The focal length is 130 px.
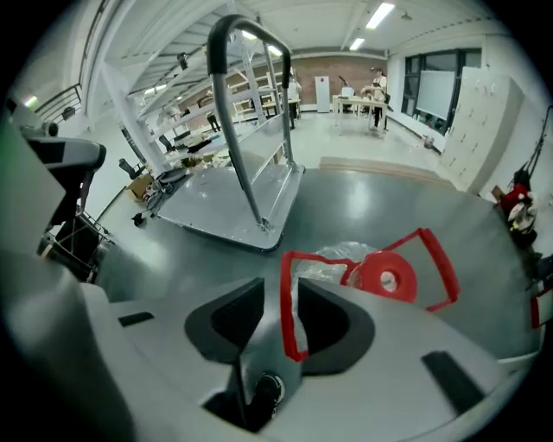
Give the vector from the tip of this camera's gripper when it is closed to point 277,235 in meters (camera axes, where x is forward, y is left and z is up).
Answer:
(0.444, -0.003, -0.028)

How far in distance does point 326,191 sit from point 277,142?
0.516 meters

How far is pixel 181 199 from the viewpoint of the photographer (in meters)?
0.906

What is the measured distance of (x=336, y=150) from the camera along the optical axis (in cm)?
198.2

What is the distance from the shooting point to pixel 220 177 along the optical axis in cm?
98.5

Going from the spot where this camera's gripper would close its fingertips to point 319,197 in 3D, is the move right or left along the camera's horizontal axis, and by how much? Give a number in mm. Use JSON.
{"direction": "right", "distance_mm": 291}

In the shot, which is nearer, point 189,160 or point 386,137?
point 189,160

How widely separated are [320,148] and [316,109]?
4097mm

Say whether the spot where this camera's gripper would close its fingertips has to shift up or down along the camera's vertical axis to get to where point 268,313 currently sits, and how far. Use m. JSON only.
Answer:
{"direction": "down", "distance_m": 0.381}

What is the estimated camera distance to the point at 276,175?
84.7 centimetres

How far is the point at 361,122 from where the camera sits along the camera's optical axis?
121.55 inches

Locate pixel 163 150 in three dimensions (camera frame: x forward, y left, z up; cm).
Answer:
(397.0, 472.8, 270.5)

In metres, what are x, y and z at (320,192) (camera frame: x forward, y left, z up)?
(0.917, -0.302, 0.177)

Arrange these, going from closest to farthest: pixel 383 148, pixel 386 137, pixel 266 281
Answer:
pixel 266 281 → pixel 383 148 → pixel 386 137

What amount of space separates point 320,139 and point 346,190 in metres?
2.105

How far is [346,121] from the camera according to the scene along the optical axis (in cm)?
322.7

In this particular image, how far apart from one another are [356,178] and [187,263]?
4.603 ft

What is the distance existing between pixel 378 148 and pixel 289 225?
246.8cm

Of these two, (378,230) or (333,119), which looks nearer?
(378,230)

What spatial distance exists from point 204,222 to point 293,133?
10.488ft

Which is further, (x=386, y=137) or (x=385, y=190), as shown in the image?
(x=386, y=137)

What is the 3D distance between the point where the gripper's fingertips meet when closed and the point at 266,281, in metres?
0.557

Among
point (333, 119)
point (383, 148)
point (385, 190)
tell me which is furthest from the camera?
point (333, 119)

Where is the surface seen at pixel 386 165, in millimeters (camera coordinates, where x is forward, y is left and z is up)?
(1294, -1351, 640)

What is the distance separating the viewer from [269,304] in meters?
0.524

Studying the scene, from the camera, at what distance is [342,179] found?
97.4 centimetres

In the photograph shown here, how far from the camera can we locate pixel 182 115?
3.447ft
